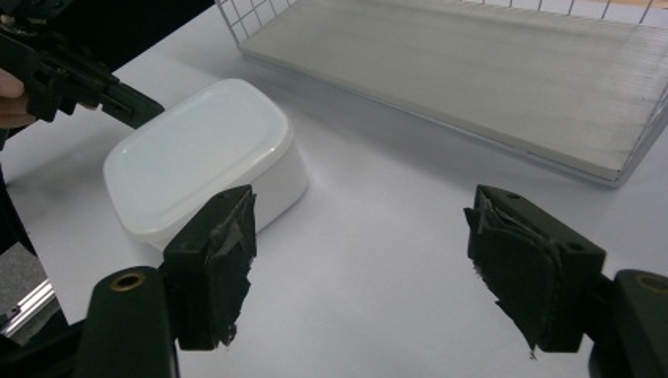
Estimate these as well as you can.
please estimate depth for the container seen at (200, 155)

The container seen at (200, 155) sits about 22.7 centimeters away.

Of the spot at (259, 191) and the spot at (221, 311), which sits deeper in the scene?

The spot at (259, 191) is further away.

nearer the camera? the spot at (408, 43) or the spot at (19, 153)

The spot at (408, 43) sits closer.

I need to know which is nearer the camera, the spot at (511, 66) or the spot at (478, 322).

Closer: the spot at (478, 322)

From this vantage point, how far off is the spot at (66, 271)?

It's about 28.3 centimeters away.

